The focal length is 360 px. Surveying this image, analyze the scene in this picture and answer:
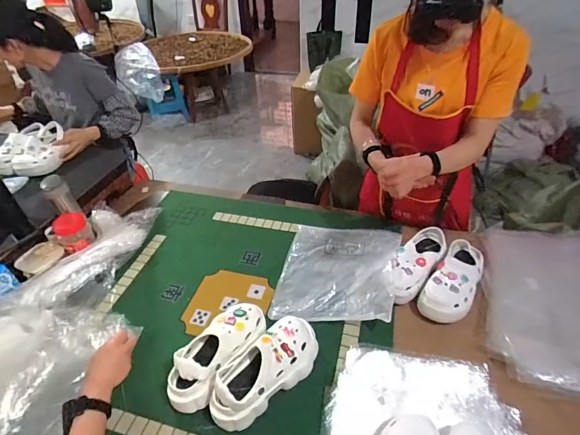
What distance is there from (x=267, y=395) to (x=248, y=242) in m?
0.479

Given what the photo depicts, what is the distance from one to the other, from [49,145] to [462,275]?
135.8 centimetres

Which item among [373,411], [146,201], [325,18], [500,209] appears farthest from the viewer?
[325,18]

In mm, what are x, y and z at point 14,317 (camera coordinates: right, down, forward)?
(-585, 212, 767)

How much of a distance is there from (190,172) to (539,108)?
6.437ft

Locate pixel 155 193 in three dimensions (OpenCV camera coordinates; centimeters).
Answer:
(-48.9, -8.8, 130.9)

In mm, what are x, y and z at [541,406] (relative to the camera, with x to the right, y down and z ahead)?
(496, 372, 712)

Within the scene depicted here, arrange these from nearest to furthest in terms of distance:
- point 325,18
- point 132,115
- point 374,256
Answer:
point 374,256
point 132,115
point 325,18

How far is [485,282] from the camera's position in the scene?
895 mm

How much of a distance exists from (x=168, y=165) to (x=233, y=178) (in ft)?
1.579

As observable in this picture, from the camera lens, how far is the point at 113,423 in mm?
728

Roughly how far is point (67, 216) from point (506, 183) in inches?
70.46

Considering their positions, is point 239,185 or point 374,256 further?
point 239,185

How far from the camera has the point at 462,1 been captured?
2.037 feet

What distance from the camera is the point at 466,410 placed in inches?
26.95

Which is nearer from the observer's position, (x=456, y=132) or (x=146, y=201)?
(x=456, y=132)

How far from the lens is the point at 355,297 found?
87.2 centimetres

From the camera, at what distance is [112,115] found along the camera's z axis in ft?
4.563

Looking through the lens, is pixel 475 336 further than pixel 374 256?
No

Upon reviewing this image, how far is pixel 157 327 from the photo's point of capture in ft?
2.927

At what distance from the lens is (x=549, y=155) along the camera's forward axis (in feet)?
6.109

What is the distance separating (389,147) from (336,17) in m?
1.425

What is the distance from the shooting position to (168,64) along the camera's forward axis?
2468 millimetres
